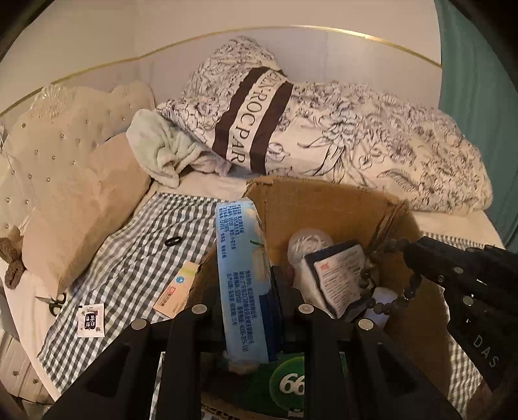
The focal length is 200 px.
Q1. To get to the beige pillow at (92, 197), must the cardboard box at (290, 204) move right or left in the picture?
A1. Left.

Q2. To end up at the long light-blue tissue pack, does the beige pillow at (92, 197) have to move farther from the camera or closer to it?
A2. Closer.

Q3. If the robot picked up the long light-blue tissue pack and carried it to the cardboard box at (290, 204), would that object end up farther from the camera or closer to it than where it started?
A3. Farther.

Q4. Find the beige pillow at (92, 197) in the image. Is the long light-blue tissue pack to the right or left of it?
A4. Right.

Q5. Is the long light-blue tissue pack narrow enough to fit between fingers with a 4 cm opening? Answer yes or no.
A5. Yes.

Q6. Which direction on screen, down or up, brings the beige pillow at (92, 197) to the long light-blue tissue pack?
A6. Down.

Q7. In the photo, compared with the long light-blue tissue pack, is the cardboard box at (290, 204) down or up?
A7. Up.

